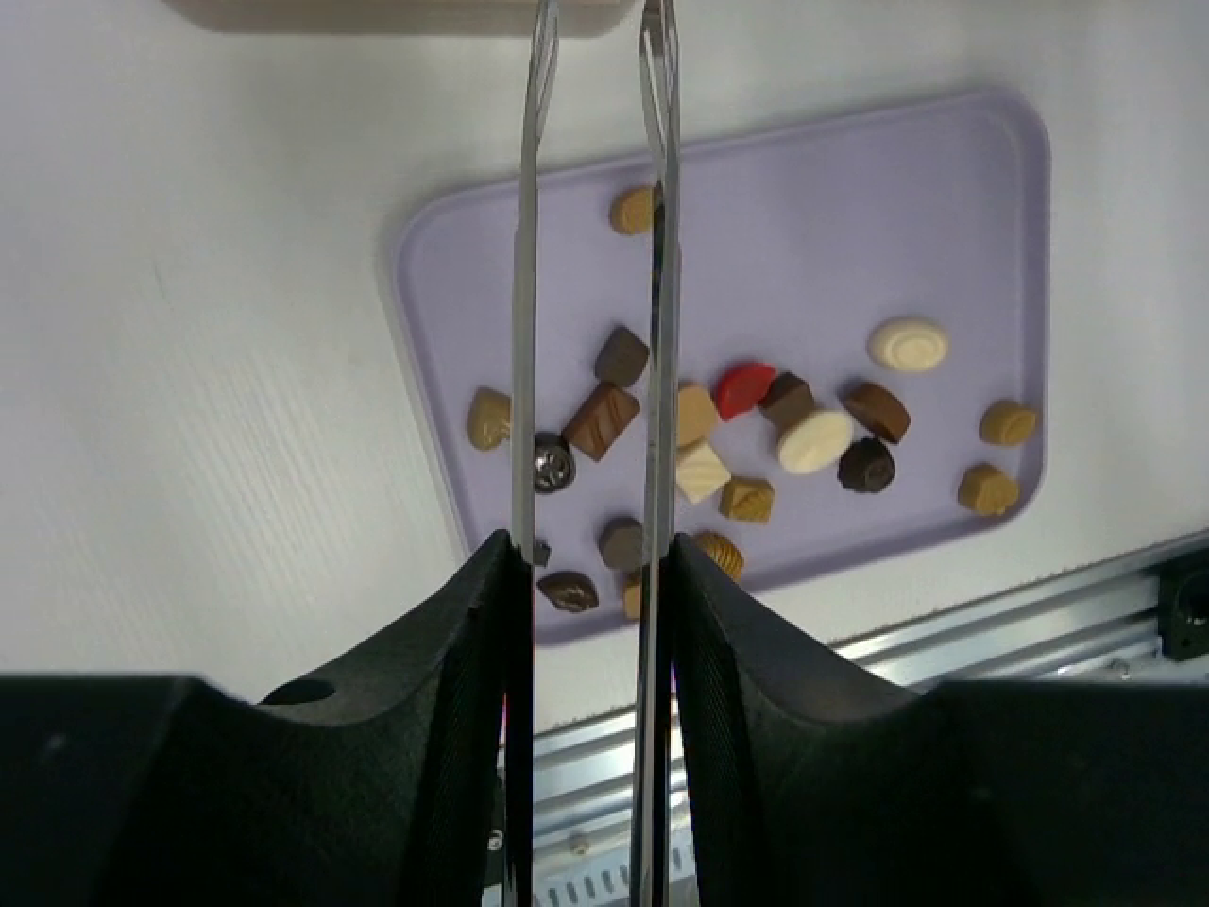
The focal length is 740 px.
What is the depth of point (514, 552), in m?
0.130
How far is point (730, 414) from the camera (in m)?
0.352
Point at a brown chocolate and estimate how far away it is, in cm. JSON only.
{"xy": [611, 407], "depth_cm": 33.8}
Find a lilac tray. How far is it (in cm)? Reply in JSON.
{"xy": [834, 227], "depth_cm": 34.6}
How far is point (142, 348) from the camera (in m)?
0.311
